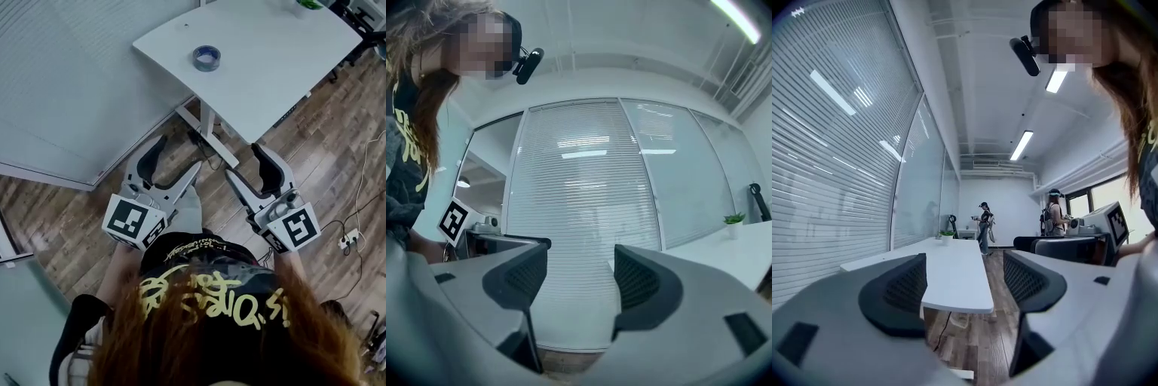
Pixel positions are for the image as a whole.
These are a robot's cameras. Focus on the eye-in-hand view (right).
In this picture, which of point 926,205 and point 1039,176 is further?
point 1039,176

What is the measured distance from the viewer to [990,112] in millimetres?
2284

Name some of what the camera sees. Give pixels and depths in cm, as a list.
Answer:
- white tabletop (955, 275): 42.3 cm
- small plant (948, 234): 99.7 cm

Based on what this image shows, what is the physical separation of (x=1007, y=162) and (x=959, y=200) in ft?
7.13

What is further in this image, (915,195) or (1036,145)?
(1036,145)

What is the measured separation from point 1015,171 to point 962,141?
2.08 m

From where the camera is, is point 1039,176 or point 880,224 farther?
point 1039,176

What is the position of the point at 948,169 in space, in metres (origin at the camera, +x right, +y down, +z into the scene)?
(-0.359, -0.505, 2.354)

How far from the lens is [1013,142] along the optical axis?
3210mm

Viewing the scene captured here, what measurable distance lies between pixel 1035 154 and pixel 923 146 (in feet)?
12.11

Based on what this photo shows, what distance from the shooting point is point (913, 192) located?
3.349 feet

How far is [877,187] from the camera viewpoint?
576 mm

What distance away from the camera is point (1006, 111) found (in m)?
2.20

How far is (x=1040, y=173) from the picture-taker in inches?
142.79

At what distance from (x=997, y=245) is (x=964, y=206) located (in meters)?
1.77

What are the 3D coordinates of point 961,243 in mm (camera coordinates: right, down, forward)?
(-37, 553, 1186)

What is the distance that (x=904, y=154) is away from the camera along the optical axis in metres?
0.83

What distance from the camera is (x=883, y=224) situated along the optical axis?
2.028 feet
